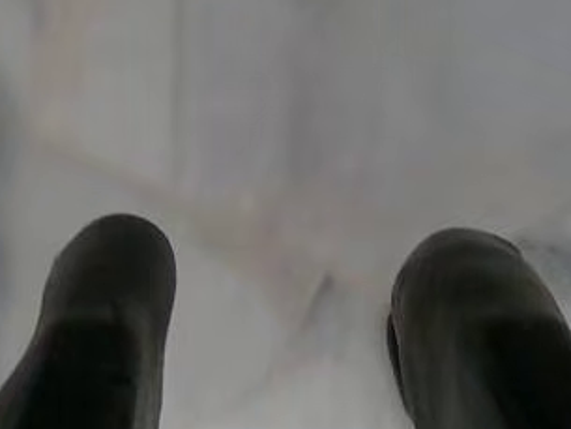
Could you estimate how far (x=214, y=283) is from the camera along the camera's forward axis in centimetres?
63.0

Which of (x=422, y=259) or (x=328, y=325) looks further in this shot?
(x=328, y=325)

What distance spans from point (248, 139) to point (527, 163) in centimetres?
22.2

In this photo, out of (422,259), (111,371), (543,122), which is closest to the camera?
(111,371)

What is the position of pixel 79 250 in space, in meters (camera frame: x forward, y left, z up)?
(0.096, 0.027, -0.005)

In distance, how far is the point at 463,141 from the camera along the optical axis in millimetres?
620

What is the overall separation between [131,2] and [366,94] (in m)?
0.207

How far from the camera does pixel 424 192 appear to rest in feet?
2.041

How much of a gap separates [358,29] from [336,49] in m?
0.024

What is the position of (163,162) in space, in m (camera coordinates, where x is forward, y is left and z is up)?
(0.630, 0.102, 0.044)

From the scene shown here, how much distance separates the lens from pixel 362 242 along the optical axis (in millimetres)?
625

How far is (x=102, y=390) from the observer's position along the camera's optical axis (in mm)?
66

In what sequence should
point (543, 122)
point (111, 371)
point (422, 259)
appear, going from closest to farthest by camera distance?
point (111, 371) < point (422, 259) < point (543, 122)

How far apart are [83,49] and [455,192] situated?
0.327m

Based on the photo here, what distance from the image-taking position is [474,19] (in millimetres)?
617

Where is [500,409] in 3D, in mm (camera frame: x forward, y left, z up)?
(70, -19, -18)

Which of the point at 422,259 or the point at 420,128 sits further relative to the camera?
the point at 420,128

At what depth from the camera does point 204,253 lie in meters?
0.630

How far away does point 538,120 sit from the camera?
61.6cm

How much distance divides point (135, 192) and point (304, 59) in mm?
176

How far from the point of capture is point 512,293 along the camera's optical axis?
0.082 metres

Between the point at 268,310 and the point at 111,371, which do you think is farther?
the point at 268,310
